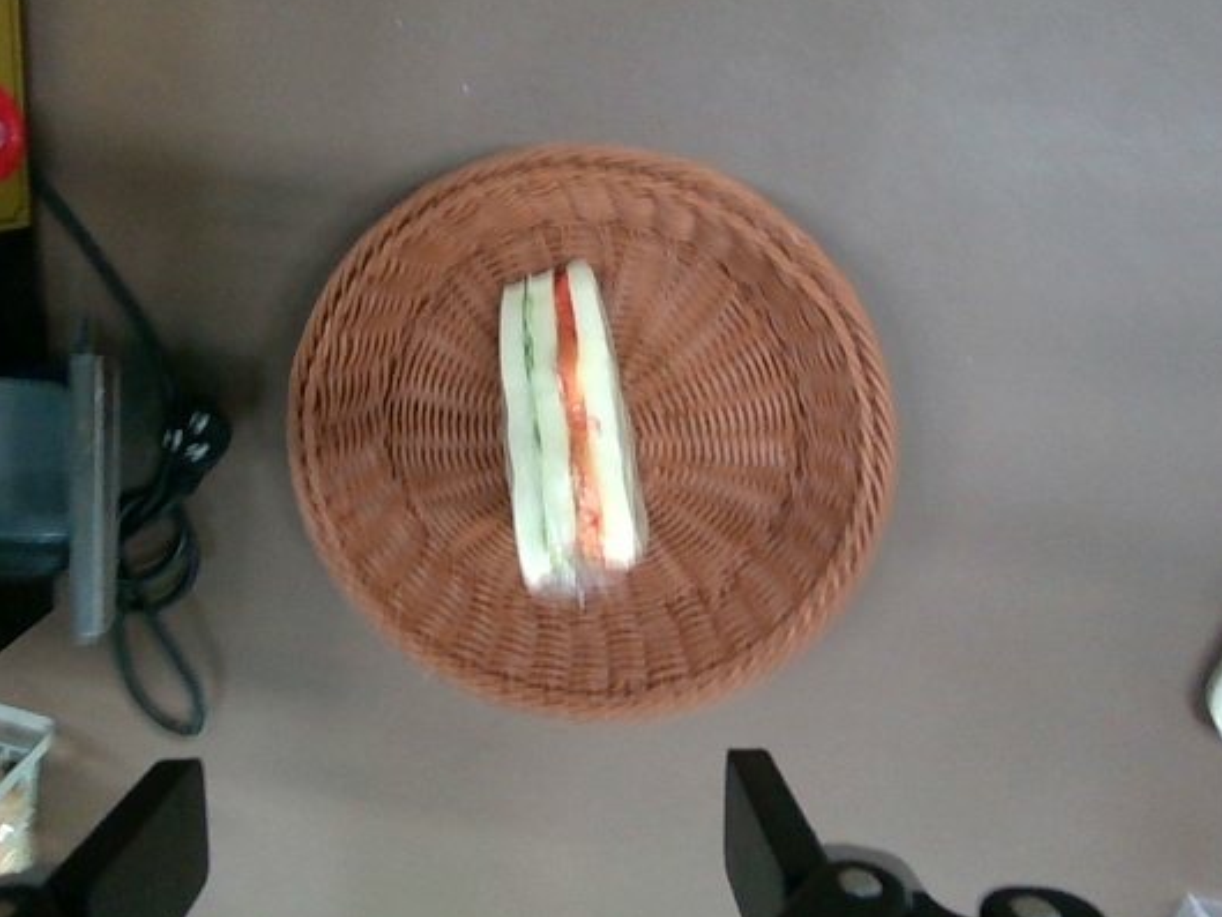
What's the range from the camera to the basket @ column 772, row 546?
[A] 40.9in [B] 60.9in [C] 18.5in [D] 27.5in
C
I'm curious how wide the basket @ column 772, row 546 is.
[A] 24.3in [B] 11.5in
B
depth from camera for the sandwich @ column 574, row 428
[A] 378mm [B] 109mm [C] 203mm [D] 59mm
A
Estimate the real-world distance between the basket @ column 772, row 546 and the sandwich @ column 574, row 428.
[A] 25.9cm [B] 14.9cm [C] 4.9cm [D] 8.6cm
B
